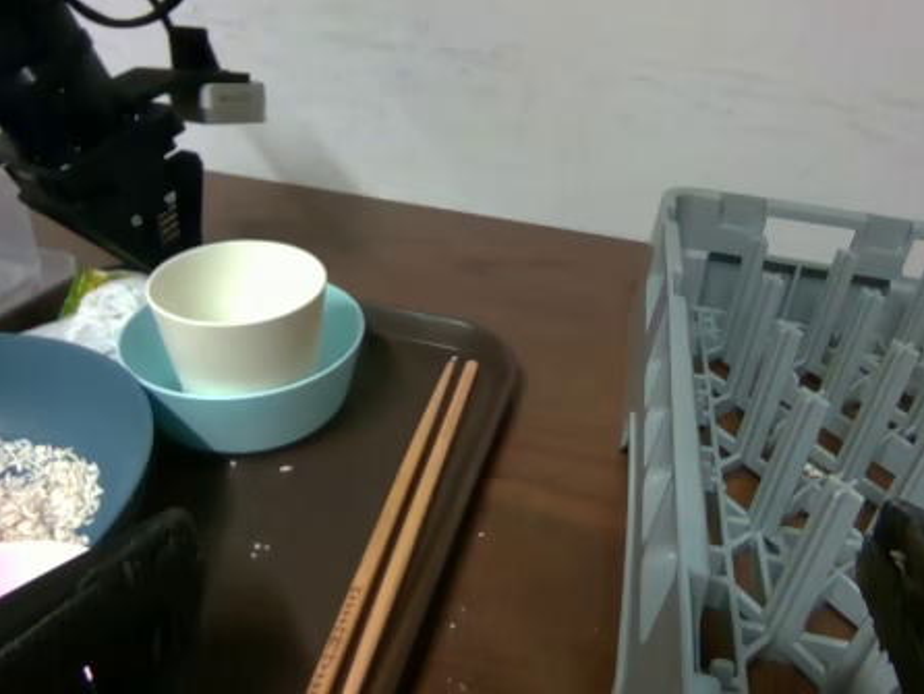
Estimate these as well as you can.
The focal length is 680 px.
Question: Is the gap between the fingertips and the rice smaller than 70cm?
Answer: yes

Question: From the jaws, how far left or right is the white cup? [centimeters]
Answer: Estimate: 14.3cm left.

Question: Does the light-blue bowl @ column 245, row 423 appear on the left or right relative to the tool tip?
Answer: The light-blue bowl @ column 245, row 423? left.

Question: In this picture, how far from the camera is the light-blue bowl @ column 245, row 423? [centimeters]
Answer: Approximately 30.3cm.

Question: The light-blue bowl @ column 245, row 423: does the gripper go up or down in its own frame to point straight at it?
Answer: It's down.

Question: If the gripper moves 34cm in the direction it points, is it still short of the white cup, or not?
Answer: no

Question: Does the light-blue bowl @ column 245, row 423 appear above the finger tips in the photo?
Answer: Yes.

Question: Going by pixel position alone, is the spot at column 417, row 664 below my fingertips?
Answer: Yes.

